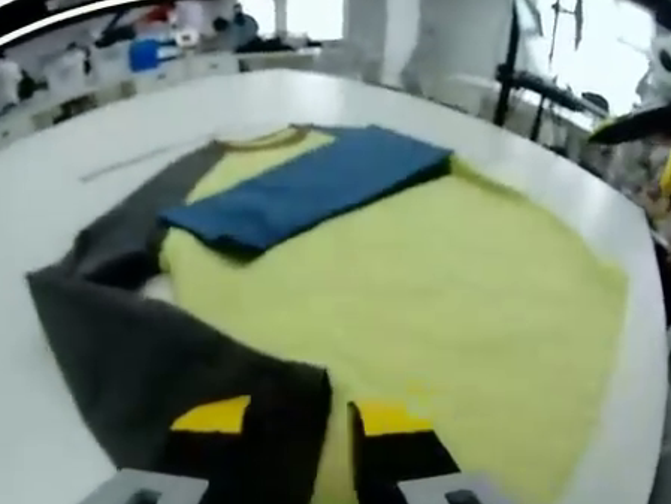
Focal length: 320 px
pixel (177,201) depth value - 24 centimetres
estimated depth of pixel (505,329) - 16 centimetres
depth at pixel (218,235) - 19 centimetres
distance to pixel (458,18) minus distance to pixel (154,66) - 175 centimetres
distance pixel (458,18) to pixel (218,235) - 511 centimetres
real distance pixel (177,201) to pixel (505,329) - 26 centimetres
